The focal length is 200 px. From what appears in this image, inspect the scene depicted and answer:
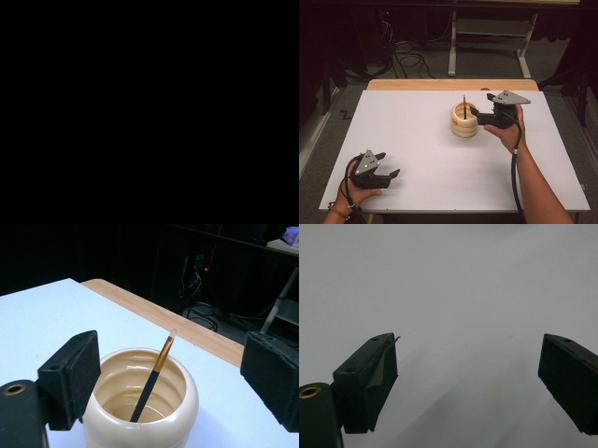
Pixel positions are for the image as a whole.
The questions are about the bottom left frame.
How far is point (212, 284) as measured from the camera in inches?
75.36

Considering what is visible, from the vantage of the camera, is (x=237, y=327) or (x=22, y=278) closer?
(x=22, y=278)

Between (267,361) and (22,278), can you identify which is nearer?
(267,361)

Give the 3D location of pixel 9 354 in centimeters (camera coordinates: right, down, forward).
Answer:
(-21.9, 2.9, 32.0)

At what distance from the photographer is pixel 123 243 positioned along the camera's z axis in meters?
1.39

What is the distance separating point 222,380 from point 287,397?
256 millimetres

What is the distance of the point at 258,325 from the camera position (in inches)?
71.59

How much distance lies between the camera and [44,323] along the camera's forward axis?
0.39 metres

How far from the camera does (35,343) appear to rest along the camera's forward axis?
1.133ft

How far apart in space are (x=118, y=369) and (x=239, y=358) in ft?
0.88

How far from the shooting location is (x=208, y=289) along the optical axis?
6.501 ft

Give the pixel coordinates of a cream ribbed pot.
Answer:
[142, 410]

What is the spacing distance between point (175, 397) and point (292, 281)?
1401 millimetres

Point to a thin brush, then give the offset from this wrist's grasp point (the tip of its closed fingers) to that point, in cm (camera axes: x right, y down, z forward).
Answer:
(153, 378), offset (-0.7, 3.1, 6.9)

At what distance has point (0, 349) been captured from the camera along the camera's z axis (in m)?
0.33

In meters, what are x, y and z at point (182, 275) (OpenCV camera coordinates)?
(0.284, -0.515, 1.729)

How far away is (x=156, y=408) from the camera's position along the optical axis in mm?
248

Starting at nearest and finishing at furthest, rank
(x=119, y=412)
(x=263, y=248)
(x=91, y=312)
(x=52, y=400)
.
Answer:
(x=52, y=400) → (x=119, y=412) → (x=91, y=312) → (x=263, y=248)

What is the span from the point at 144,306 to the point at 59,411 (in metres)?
0.46
